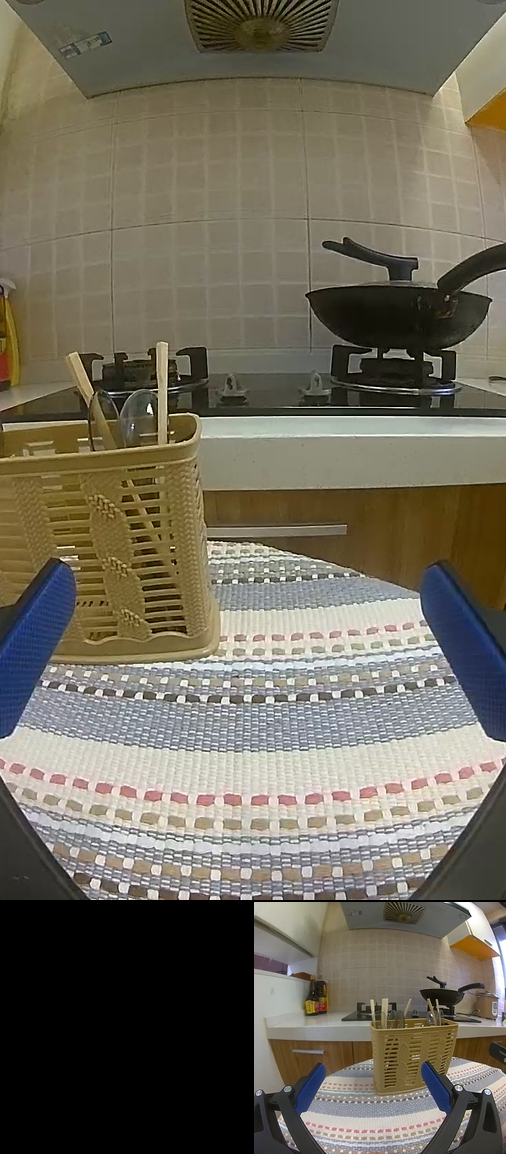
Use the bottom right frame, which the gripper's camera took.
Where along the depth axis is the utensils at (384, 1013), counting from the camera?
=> Approximately 25.0 cm.
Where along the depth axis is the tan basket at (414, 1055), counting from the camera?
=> Approximately 20.9 cm.
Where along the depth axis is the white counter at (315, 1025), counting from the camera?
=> Approximately 35.8 cm.
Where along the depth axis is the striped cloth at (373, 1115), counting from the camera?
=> Approximately 17.2 cm.
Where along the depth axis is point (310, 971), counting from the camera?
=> Approximately 80.2 cm.
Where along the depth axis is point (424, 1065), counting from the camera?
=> Approximately 10.5 cm.
